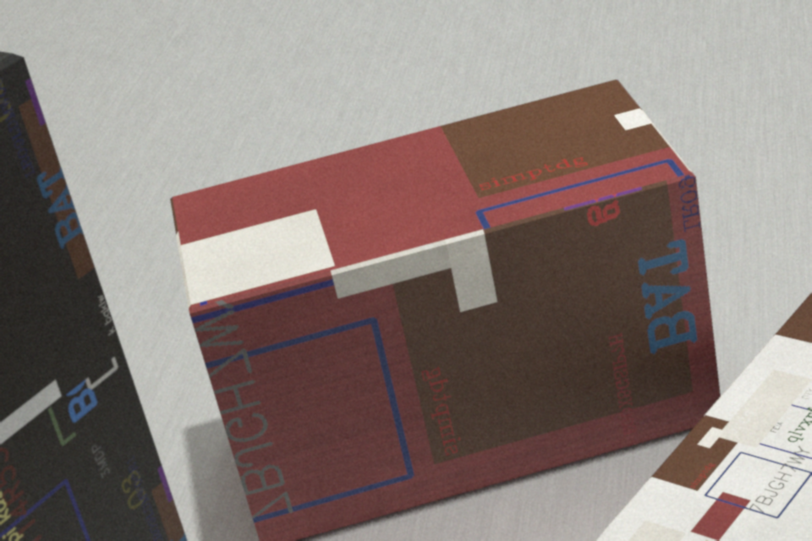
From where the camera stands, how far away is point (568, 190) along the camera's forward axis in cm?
40.3

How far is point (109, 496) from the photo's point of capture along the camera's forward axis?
0.765ft

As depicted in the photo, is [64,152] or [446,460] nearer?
[446,460]

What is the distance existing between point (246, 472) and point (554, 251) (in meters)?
0.10

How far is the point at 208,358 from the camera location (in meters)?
0.40

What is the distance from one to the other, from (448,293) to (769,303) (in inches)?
4.83

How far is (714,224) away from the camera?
1.708 feet

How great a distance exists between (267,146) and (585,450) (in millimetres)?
239

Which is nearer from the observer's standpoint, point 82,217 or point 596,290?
point 596,290

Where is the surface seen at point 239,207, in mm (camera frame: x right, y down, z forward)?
(-43, -16, 428)

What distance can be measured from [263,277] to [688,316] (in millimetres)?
108

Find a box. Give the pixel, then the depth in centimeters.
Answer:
[450,308], 40.3 centimeters

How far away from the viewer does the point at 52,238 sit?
0.22 metres

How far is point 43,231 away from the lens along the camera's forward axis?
0.704 feet

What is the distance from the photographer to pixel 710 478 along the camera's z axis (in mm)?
383

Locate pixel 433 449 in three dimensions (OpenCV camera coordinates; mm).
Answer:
(7, 46, 422)

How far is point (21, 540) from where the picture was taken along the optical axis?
22.1 cm

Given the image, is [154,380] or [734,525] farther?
[154,380]
